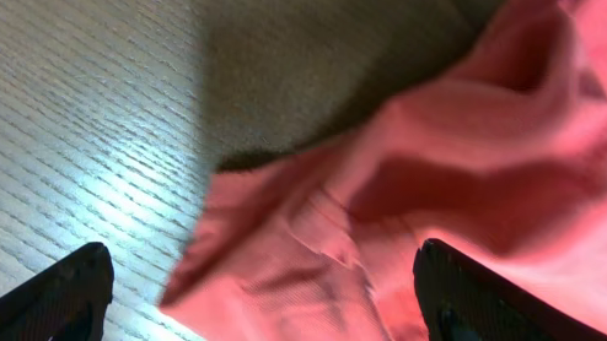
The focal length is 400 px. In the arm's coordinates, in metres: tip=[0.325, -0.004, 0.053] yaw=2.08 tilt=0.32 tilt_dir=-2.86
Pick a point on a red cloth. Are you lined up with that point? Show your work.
Red cloth: pixel (498, 162)
Spot straight below the gripper: (250, 183)
Gap right in the picture ~ 0.092 m
Gap up in the picture ~ 0.011 m
Picture right, in the arm's axes = (cos(yaw), sin(yaw)) = (cos(2.08), sin(2.08)) = (-0.487, 0.873)
Picture up, in the arm's axes = (-sin(yaw), cos(yaw)) = (-0.873, -0.487)
Move = gap right * picture right + gap up * picture up = 0.092 * (-0.487, 0.873) + 0.011 * (-0.873, -0.487) = (-0.054, 0.075) m
New position = tip + move = (0.325, -0.004) + (-0.054, 0.075) = (0.271, 0.071) m
Length of the move = sqrt((-0.054)**2 + 0.075**2) = 0.092 m
Lined up (within 0.02 m)? 0.092 >= 0.02, so no
